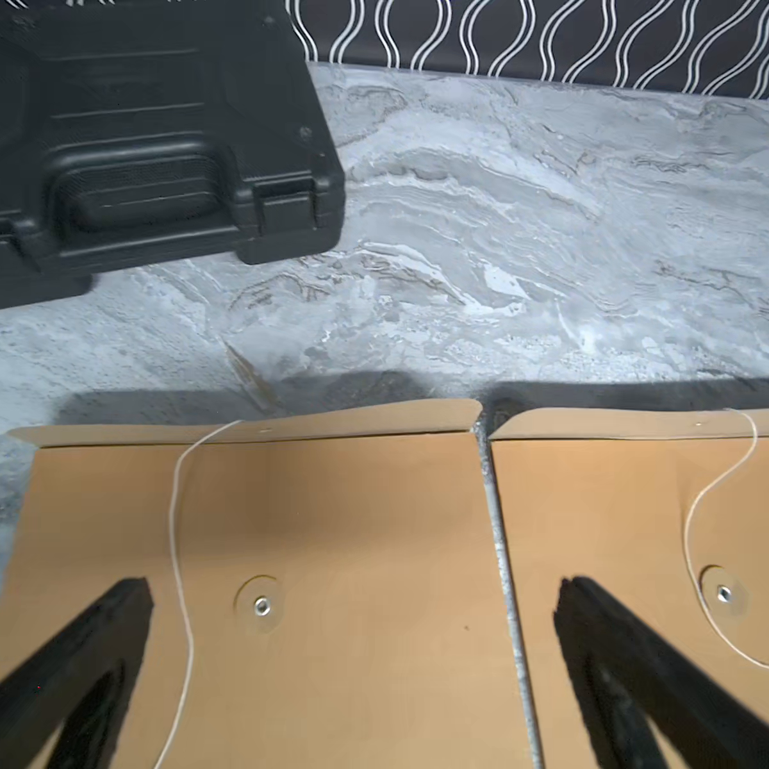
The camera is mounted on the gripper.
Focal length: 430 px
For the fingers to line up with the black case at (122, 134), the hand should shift 13.2 centimeters to the left.
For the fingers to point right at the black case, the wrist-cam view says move up.
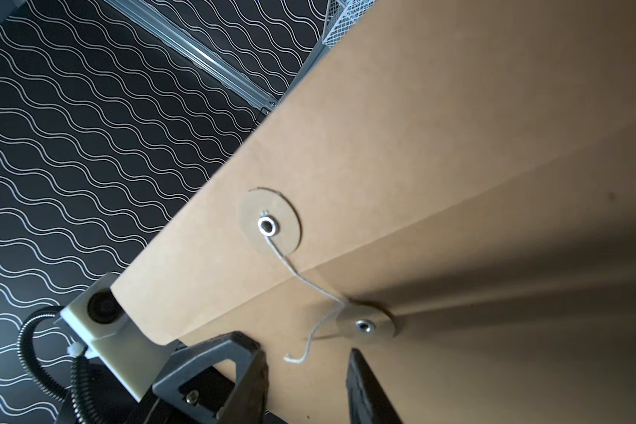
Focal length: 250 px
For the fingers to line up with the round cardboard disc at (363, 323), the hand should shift 2.0 centimeters to the right.
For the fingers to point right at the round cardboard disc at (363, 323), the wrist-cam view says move up.
